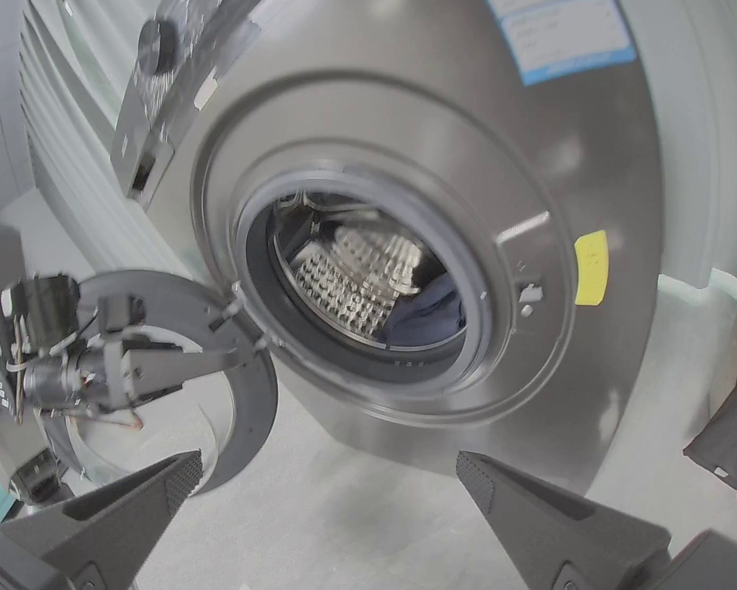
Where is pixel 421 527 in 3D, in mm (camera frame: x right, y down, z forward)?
(124, 463, 448)

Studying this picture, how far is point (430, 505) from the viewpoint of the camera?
1.578ft

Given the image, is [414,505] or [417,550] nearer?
[417,550]

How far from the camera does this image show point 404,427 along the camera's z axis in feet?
1.45

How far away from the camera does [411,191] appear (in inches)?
7.85

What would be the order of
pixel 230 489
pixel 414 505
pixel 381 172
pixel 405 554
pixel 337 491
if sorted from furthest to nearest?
1. pixel 230 489
2. pixel 337 491
3. pixel 414 505
4. pixel 405 554
5. pixel 381 172

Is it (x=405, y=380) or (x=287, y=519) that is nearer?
(x=405, y=380)

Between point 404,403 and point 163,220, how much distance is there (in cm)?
47.7

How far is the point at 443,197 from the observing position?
19.5 centimetres

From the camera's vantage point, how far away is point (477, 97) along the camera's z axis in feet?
0.45

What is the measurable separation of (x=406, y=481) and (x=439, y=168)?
0.62 m

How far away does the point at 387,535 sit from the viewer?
45.5cm

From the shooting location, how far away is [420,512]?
1.557 ft

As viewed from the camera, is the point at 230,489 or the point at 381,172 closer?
the point at 381,172

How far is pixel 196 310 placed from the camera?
1.187 feet

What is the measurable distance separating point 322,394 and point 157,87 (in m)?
0.53

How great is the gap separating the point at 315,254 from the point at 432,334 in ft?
1.20

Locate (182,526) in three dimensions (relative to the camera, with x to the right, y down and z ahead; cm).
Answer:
(-59.0, 76.9, 59.0)

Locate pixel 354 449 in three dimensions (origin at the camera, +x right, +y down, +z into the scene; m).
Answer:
(-0.027, 0.411, 0.670)

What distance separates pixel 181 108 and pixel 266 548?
87.6cm

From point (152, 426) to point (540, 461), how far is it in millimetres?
630

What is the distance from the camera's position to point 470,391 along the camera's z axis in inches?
12.38

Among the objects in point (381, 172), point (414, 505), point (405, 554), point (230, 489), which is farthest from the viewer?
point (230, 489)
